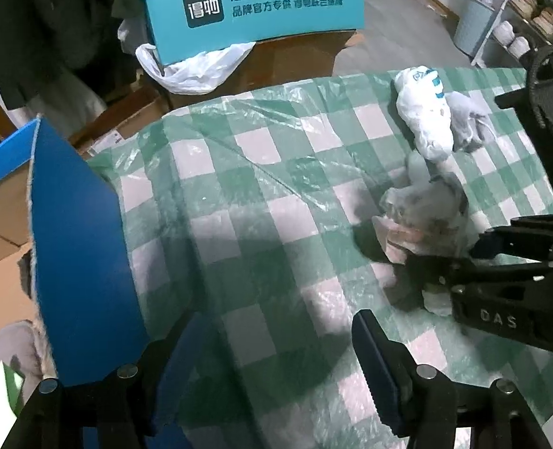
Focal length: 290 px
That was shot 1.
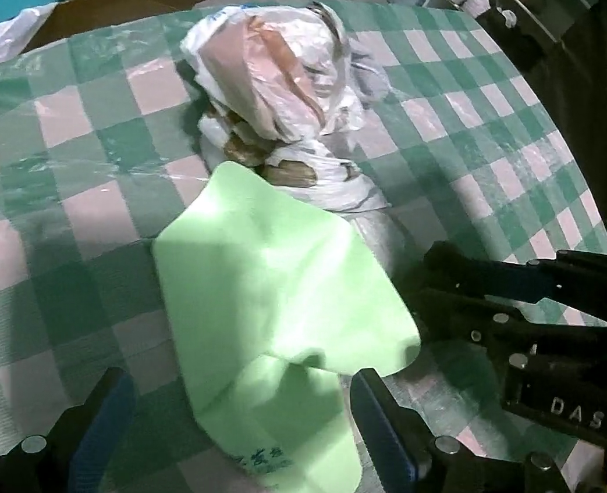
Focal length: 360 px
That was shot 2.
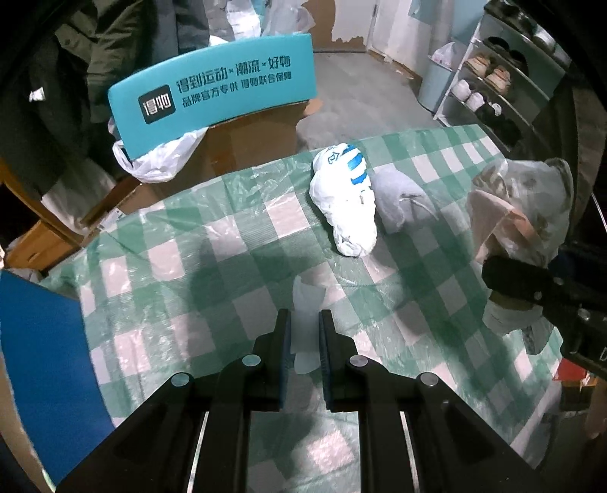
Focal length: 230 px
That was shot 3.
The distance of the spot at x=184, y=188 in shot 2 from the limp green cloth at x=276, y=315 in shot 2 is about 79 millimeters.
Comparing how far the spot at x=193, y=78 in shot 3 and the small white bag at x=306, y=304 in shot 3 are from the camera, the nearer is the small white bag at x=306, y=304 in shot 3.
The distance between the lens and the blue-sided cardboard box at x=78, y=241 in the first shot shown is 130 millimeters.
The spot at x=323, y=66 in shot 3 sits 993 millimeters from the camera.
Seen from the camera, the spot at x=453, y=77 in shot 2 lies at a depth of 286 millimeters.
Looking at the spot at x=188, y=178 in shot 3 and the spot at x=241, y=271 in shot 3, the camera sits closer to the spot at x=241, y=271 in shot 3.
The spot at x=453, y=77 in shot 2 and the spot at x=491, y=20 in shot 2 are 780 millimeters apart.
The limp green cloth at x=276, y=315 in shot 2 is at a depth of 155 millimeters.
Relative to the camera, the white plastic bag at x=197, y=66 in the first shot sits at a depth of 357 millimeters.
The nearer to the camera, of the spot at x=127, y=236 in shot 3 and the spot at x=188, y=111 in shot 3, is the spot at x=127, y=236 in shot 3.
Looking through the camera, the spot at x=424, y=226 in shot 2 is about 221 millimeters away.
